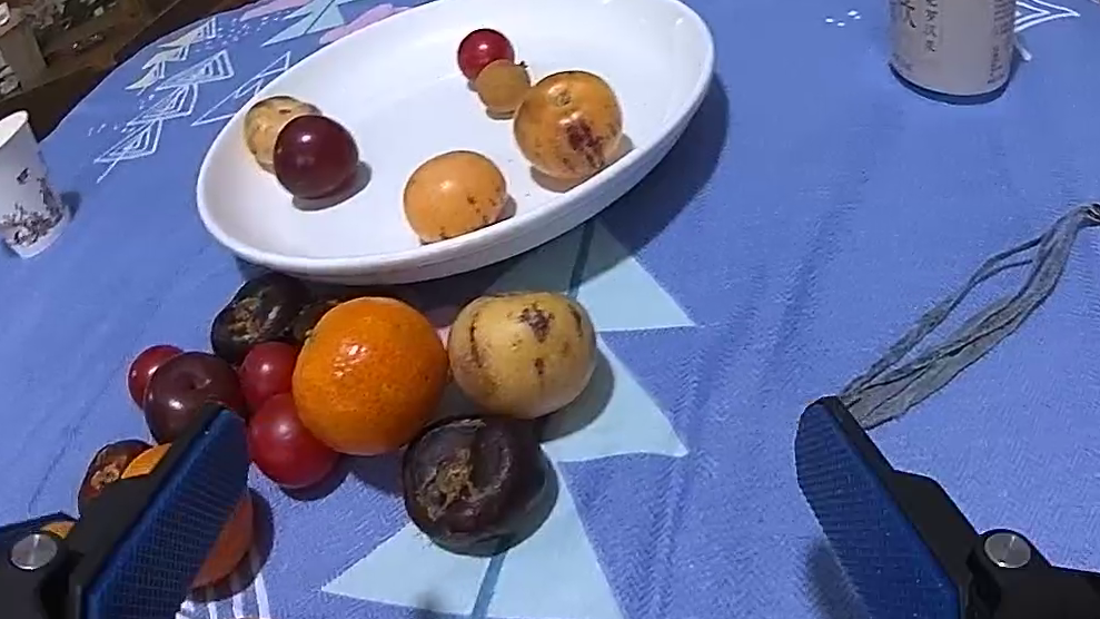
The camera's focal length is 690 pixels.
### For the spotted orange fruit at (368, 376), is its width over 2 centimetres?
yes

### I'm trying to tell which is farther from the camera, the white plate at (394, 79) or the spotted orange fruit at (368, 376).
the white plate

